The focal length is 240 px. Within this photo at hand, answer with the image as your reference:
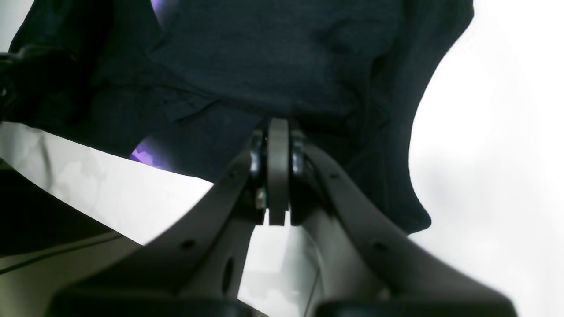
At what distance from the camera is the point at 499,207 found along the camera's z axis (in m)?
0.149

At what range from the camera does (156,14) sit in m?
0.226

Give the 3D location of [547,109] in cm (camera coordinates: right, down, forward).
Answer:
(15.5, -2.9, 13.9)

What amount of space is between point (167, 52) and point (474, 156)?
0.828ft

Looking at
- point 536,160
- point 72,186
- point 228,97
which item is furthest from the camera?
point 72,186

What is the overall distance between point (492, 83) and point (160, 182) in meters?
0.277

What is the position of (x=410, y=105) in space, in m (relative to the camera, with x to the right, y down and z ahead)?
(0.085, -0.035, 0.161)

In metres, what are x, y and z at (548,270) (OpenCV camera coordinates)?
(0.161, 0.067, 0.142)

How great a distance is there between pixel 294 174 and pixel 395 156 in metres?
0.098

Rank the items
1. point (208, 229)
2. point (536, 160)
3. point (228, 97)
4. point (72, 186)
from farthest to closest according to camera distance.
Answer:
point (72, 186) → point (228, 97) → point (536, 160) → point (208, 229)

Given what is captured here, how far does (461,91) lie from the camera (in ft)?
0.502

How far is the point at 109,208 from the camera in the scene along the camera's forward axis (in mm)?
268

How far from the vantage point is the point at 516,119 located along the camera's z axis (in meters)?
0.144

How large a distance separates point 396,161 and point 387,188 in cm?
1.9

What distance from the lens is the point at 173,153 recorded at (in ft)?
0.749

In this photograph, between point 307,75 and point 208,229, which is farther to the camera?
point 307,75

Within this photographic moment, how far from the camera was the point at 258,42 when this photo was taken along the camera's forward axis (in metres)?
0.187

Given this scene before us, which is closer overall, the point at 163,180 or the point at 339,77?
the point at 339,77

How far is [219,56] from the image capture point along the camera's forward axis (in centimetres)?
20.0

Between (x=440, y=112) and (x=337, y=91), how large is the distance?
6.8cm

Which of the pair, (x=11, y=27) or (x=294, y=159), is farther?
(x=11, y=27)

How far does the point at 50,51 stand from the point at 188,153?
177 millimetres

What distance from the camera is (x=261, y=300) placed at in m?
0.207
